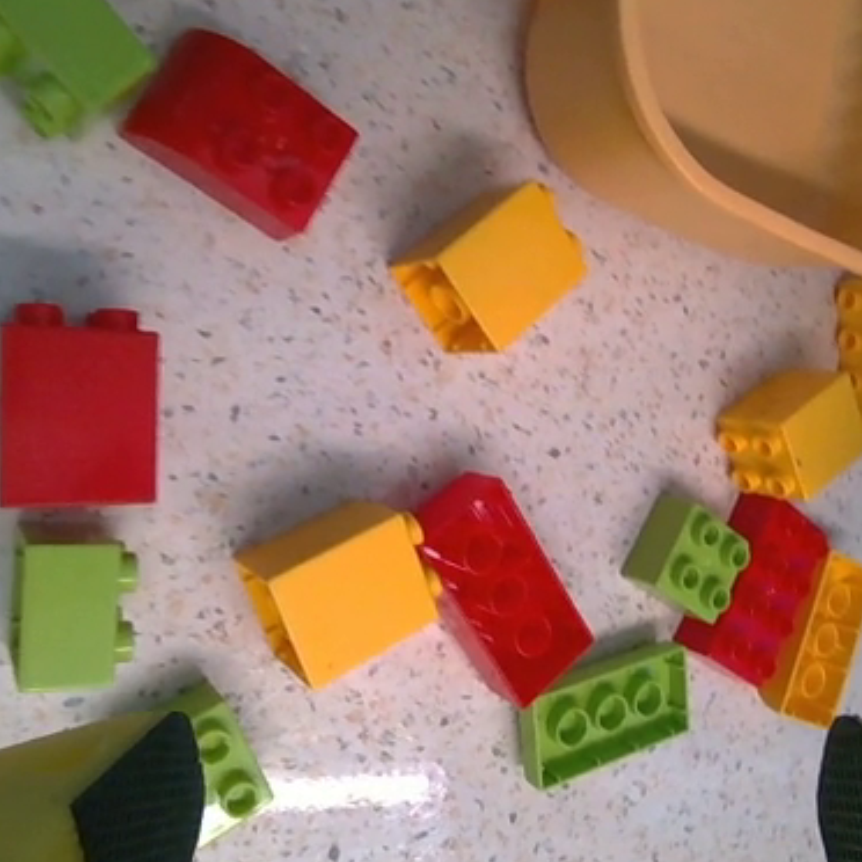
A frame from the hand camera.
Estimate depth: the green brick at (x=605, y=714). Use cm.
30.4 cm.
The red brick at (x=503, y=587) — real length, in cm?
6.7 cm.
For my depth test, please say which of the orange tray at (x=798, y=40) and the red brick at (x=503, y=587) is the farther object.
The orange tray.
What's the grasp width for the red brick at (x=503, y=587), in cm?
3.5 cm.
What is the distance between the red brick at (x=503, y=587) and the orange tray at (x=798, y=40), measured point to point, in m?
0.232 m.
